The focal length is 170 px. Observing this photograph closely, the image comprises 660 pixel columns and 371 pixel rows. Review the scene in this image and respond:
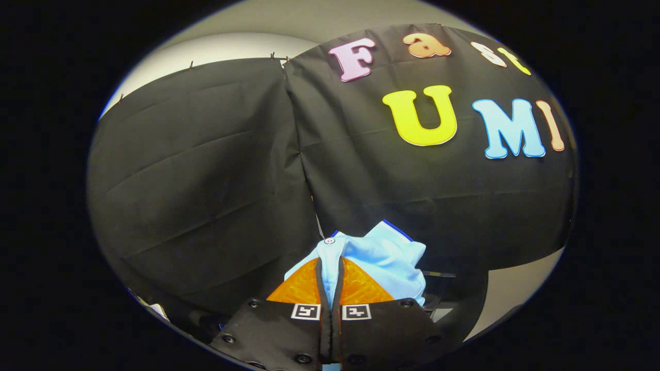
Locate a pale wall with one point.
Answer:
[515, 288]

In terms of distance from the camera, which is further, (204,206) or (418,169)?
(418,169)

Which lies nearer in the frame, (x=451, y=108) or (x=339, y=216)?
(x=451, y=108)

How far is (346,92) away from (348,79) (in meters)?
0.098

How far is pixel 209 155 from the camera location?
0.558 m

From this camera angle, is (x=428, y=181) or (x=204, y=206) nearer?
(x=204, y=206)

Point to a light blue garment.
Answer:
[382, 257]

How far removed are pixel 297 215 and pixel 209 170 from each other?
489 millimetres

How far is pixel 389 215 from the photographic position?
2.666 ft

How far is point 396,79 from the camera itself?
1.906 ft

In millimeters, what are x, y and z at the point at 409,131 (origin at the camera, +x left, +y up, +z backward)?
(-331, 315, -659)

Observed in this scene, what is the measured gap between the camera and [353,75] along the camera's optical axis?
2.161ft

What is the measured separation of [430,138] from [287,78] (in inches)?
35.59

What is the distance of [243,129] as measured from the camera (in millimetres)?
665

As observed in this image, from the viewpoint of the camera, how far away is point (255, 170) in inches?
28.14

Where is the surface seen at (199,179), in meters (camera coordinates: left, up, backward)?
(0.557, 0.061, -0.530)

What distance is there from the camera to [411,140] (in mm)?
671

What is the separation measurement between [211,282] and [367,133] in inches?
43.89

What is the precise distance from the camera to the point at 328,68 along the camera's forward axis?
0.688 metres
